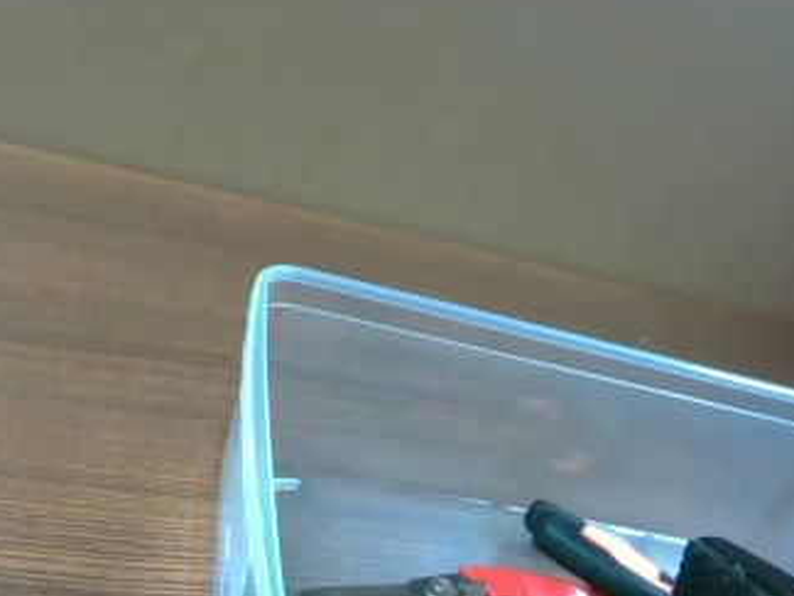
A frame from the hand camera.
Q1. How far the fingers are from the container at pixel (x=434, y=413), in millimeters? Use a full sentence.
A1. The gap from the gripper tips to the container at pixel (x=434, y=413) is around 282mm.

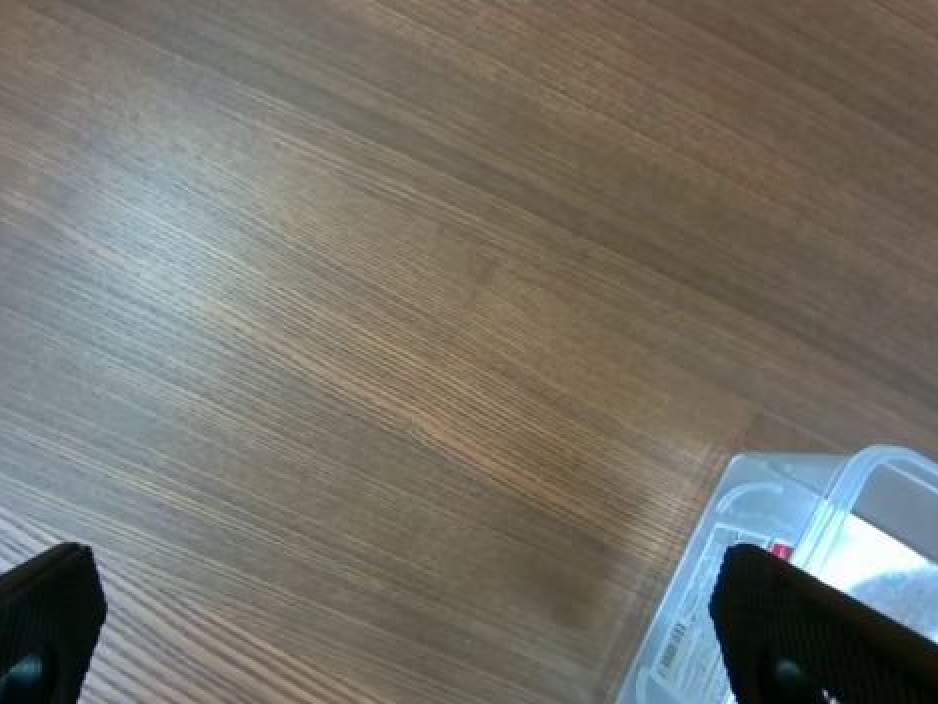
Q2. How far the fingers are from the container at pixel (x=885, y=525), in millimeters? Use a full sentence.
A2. The gap from the gripper tips to the container at pixel (x=885, y=525) is around 373mm.

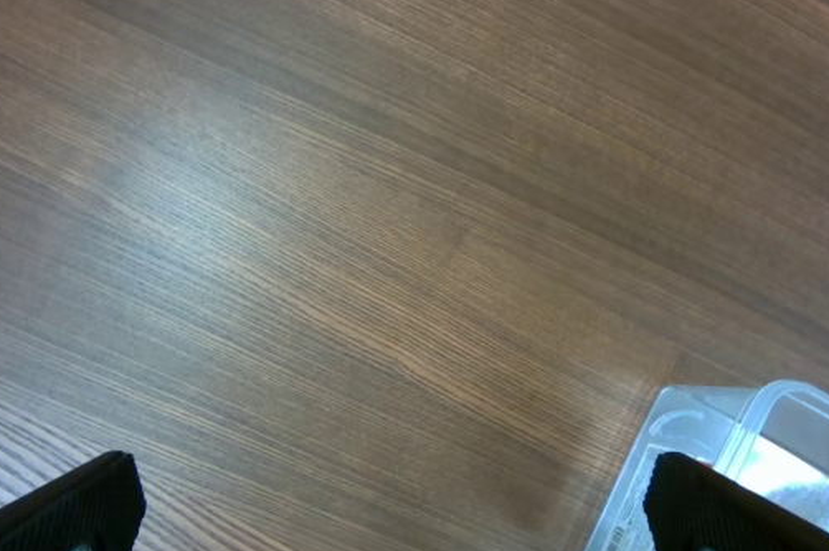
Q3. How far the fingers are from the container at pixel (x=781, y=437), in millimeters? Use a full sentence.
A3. The gap from the gripper tips to the container at pixel (x=781, y=437) is around 371mm.

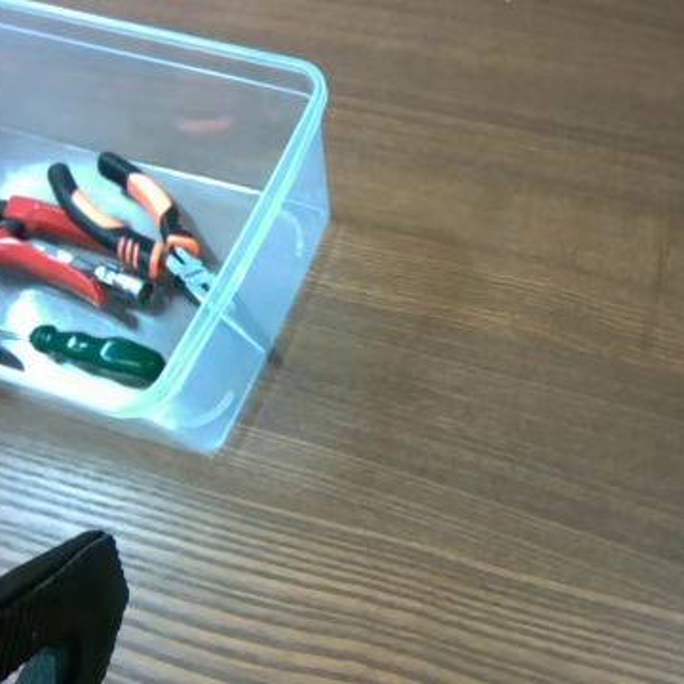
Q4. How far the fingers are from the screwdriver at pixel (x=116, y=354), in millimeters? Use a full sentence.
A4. The gap from the gripper tips to the screwdriver at pixel (x=116, y=354) is around 269mm.

